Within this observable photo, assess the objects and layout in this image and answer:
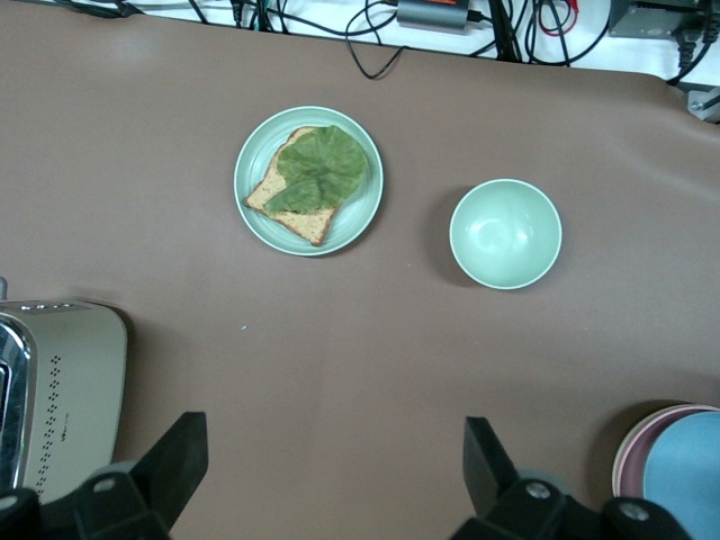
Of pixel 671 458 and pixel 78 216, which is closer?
pixel 671 458

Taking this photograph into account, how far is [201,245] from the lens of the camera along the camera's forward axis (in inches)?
23.89

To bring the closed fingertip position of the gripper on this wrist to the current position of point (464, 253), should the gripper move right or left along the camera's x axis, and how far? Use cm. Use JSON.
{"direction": "right", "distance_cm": 13.9}

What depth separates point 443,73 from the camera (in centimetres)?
59.1

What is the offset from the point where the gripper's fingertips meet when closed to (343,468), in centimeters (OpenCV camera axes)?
(-1.6, 19.9, 42.1)

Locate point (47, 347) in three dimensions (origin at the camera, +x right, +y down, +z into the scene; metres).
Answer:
(-0.335, 0.077, 0.459)

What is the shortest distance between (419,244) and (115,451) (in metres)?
0.513

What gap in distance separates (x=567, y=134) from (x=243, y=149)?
43.4 cm

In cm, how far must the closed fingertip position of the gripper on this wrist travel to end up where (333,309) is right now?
42.9

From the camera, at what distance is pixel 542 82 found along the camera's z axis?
582mm

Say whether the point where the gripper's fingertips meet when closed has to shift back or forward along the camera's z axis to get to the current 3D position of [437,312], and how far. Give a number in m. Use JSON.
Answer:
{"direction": "forward", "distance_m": 0.419}

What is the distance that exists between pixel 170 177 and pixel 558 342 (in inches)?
22.71

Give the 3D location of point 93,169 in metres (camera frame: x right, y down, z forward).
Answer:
(-0.386, -0.151, 0.620)

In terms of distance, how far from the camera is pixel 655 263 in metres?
0.565

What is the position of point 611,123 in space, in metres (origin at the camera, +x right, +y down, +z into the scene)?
(0.329, -0.202, 0.574)

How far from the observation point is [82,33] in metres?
0.626

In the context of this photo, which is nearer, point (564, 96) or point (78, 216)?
point (564, 96)

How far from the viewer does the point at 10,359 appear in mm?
435

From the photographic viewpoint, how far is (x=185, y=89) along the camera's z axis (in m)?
0.614

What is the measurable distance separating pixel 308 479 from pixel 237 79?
563 millimetres

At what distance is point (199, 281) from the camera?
1.988 ft

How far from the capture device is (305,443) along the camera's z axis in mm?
589

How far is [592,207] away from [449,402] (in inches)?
12.57

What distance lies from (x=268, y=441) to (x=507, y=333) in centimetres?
35.5

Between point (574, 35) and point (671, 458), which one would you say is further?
point (574, 35)
